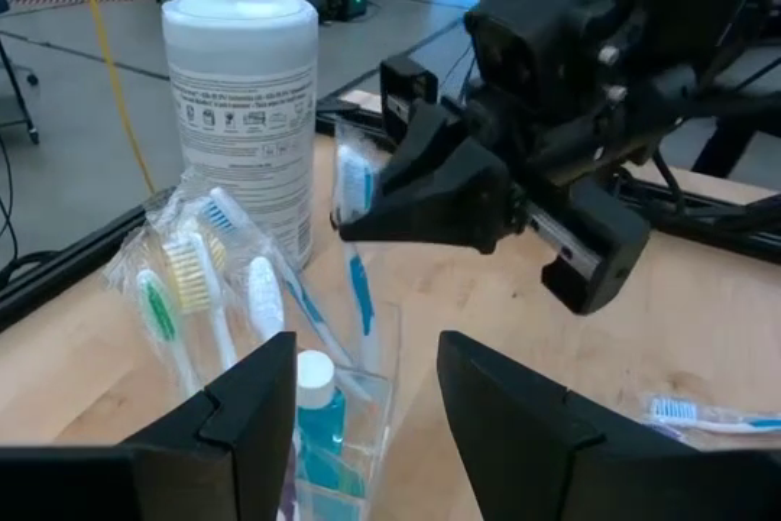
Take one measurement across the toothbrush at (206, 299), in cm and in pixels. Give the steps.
Real size ≈ 1.5 cm
Edges: (183, 306), (221, 295)
Apparent size = sqrt((221 - 183)^2 + (306 - 295)^2) = 40 px
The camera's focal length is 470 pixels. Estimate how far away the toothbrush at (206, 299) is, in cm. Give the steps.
Distance = focal length * real size / apparent size = 470 * 1.5 / 40 = 17.6 cm
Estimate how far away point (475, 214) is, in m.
0.230
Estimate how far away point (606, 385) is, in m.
0.342
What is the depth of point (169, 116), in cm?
276.0
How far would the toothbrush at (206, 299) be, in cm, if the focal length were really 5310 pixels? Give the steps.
Distance = focal length * real size / apparent size = 5310 * 1.5 / 40 = 199.1 cm
